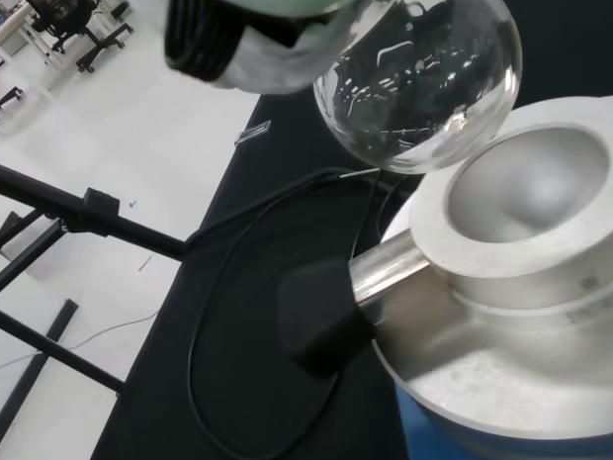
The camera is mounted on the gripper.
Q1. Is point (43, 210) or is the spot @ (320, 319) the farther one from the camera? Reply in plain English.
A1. Point (43, 210) is deeper.

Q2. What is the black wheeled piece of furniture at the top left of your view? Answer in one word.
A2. Chair

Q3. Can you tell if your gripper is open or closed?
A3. No, it isn't clear

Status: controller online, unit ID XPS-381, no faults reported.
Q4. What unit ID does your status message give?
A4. XPS-381

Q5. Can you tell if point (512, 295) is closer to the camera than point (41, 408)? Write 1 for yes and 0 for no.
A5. 1

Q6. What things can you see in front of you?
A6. A clear round glass flask, a silver metal device with a round hollow, a black table, black cables, a black metal frame and an office chair on a pale floor.

